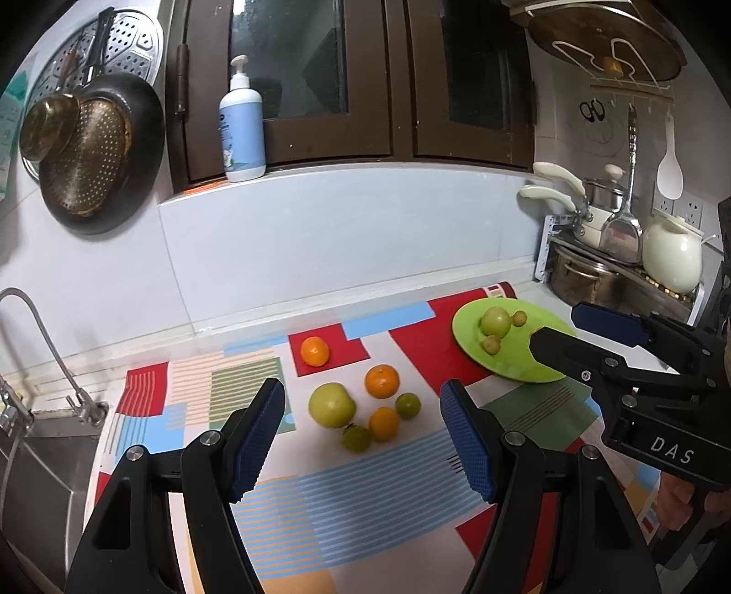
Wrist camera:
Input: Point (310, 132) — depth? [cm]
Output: The depth is 37.0 cm.
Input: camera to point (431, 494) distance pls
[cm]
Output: 21.5 cm.
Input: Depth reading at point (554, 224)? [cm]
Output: Roughly 50.3 cm from the viewpoint.
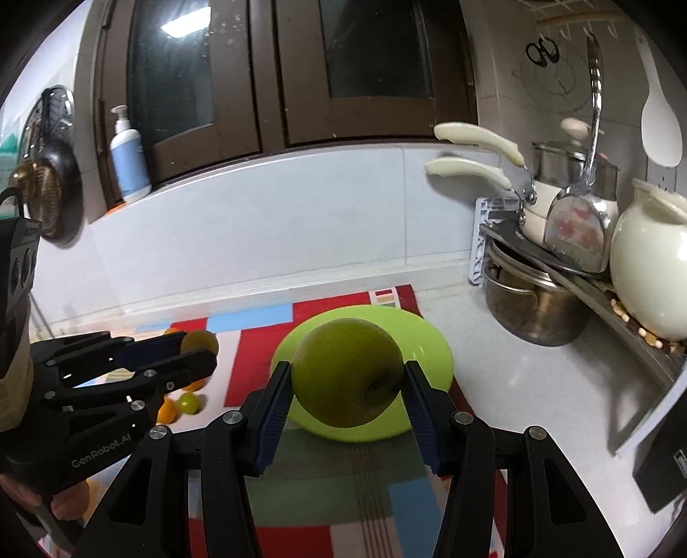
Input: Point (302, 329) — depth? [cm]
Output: The depth is 36.9 cm.
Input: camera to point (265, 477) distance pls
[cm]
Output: 20.5 cm.
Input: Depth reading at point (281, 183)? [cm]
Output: Roughly 35.4 cm from the viewpoint.
